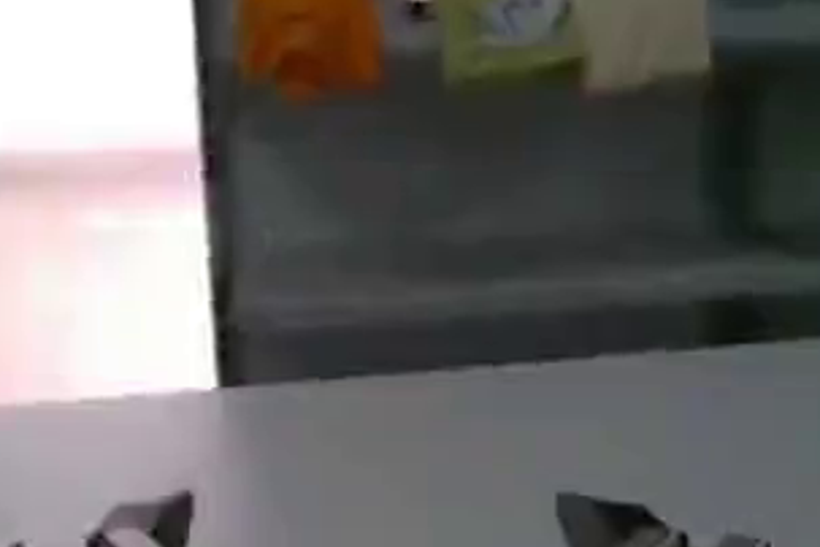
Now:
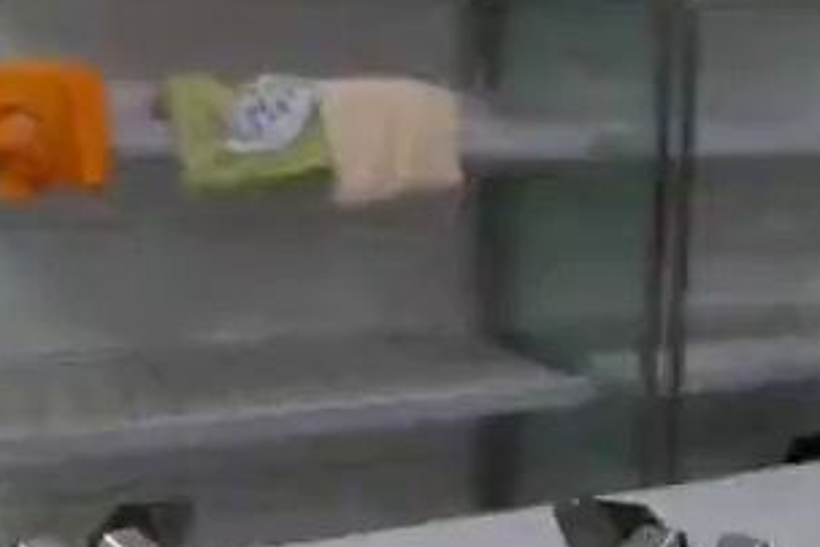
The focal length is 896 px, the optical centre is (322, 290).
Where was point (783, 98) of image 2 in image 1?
out of view
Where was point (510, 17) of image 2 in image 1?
out of view
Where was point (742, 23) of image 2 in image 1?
out of view
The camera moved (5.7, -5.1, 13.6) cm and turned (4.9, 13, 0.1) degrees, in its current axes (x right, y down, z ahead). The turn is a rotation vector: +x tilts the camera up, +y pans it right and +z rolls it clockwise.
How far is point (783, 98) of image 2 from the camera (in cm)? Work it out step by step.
Same point in image 1: out of view, so can't triangulate
Depth by eye ≈ 184.4 cm
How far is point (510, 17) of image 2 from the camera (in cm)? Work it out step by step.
Same point in image 1: out of view, so can't triangulate
Depth by eye ≈ 157.1 cm
